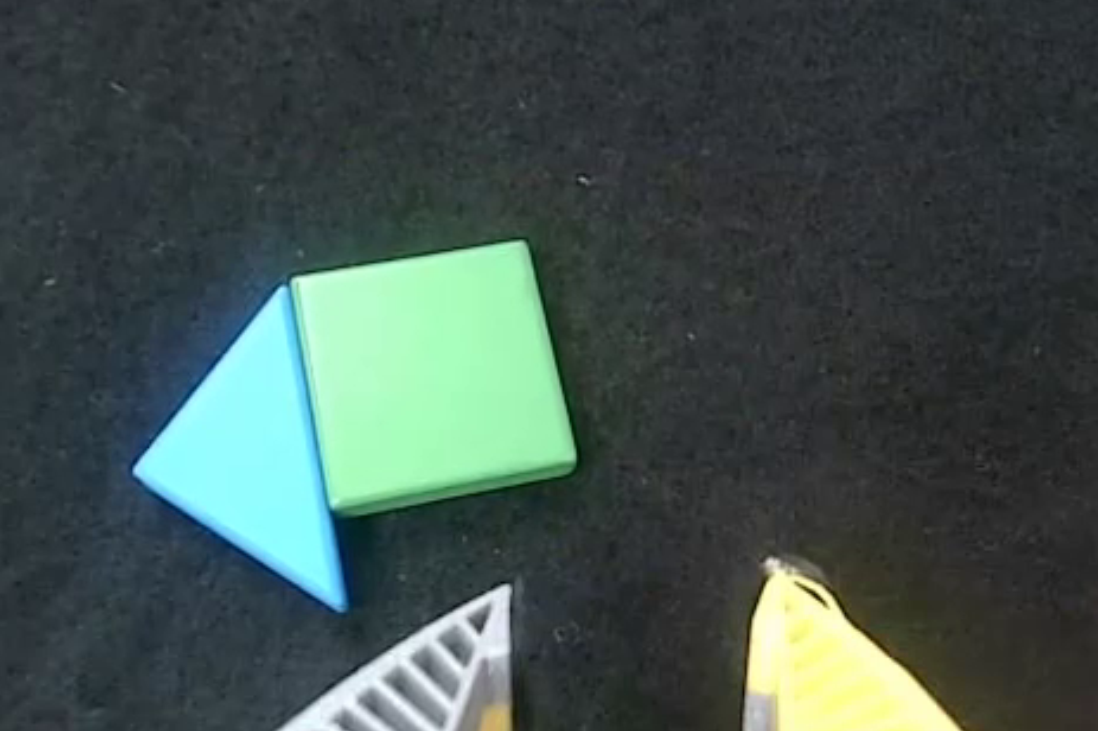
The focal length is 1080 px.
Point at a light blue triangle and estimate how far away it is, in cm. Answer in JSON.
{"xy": [250, 463], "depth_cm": 14.8}
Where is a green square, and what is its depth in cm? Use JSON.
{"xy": [430, 373], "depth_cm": 15.3}
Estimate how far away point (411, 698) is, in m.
0.112
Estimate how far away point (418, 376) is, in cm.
15.3
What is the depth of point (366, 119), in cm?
17.0
